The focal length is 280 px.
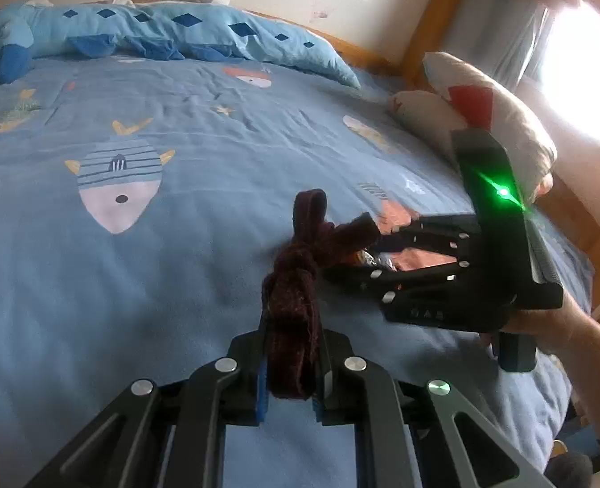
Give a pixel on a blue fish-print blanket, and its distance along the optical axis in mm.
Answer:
(208,161), 277 mm

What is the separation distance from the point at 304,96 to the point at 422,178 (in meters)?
0.352

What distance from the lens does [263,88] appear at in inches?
21.84

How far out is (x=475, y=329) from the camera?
0.132 m

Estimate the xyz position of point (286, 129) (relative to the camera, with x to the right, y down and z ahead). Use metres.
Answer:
(-0.021, -0.185, 0.416)

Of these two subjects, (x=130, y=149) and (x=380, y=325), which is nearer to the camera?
(x=380, y=325)

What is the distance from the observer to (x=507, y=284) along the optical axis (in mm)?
123

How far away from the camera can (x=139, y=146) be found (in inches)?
10.17

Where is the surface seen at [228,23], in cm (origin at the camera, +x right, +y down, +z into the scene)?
(-20.2, -64.6, 59.1)

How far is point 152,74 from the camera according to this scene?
17.63 inches

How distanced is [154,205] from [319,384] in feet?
0.637

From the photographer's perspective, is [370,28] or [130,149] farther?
[370,28]

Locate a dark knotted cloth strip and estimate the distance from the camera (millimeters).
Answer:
[293, 299], 102 millimeters

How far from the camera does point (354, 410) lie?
0.062 meters

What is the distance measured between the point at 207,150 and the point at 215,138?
0.039 metres

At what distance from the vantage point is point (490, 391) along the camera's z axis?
17.7cm

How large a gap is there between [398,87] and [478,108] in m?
0.731

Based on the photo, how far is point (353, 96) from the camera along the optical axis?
82.1 cm

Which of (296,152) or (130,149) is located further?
(296,152)
